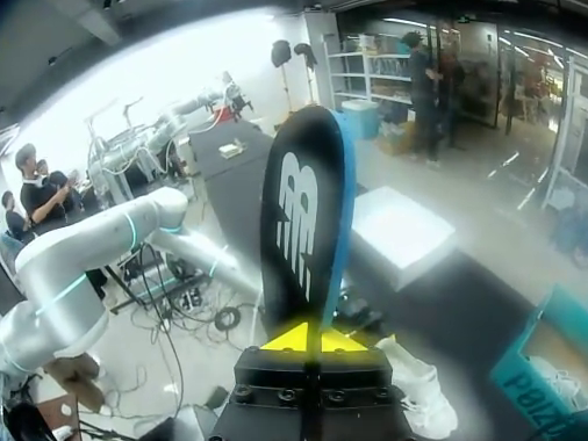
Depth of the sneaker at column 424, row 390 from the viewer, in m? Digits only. 0.358
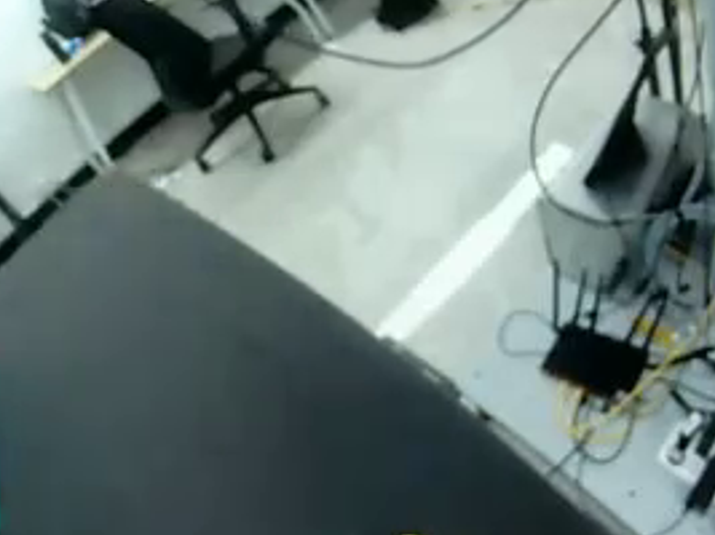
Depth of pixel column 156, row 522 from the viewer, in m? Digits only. 0.402
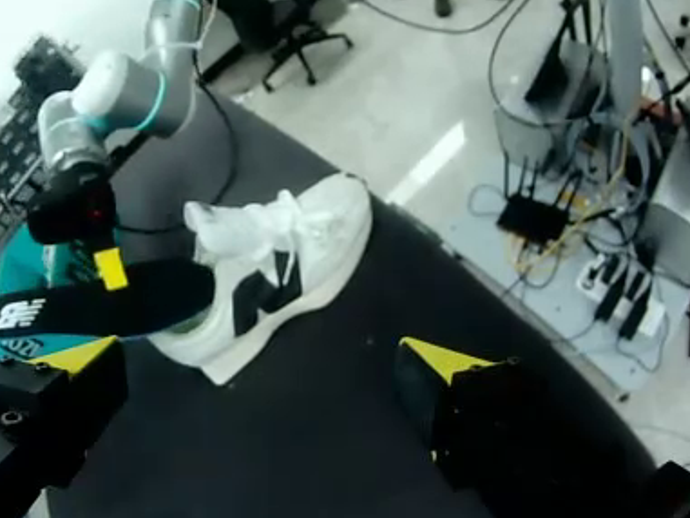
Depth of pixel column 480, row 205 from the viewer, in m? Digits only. 1.170
